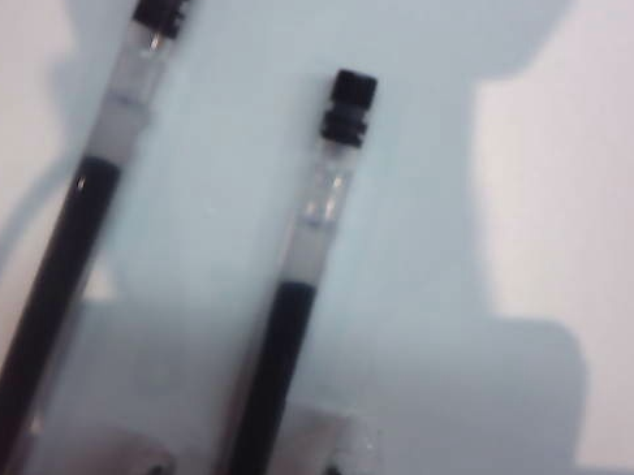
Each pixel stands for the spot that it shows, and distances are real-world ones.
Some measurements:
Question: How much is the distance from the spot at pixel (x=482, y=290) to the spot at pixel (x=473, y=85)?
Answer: 36 mm.

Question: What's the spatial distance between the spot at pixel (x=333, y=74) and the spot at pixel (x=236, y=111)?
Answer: 18 mm.

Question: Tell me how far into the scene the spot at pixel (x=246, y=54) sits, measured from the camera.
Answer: 103 mm.

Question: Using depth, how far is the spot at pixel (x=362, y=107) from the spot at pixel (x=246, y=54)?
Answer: 22 mm.

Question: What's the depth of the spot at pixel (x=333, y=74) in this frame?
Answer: 102 mm.

